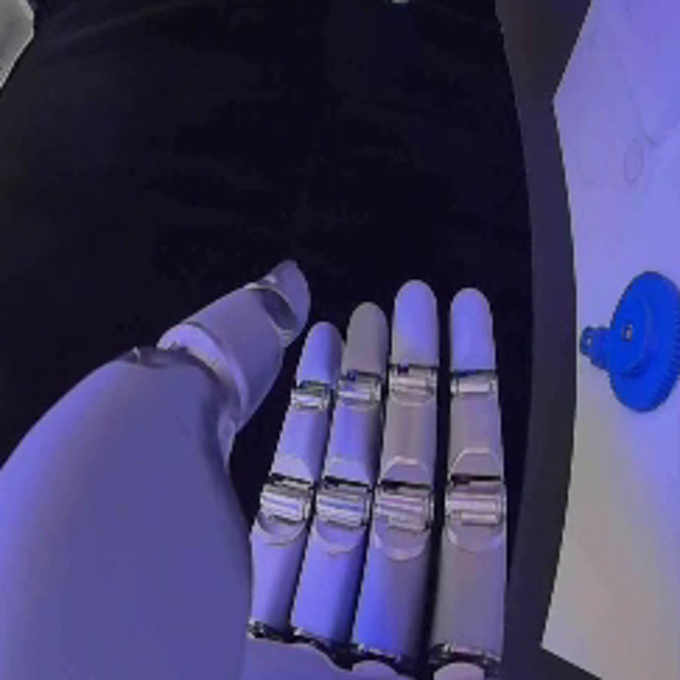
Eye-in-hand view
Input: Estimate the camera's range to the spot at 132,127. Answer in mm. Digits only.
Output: 777
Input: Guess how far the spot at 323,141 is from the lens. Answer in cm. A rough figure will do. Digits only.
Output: 71
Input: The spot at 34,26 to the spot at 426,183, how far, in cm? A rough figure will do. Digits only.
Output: 164
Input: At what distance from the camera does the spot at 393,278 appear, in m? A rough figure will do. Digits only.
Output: 0.62
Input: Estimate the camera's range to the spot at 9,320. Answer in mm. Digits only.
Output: 646
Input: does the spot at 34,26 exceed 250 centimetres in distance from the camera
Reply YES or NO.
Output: NO.
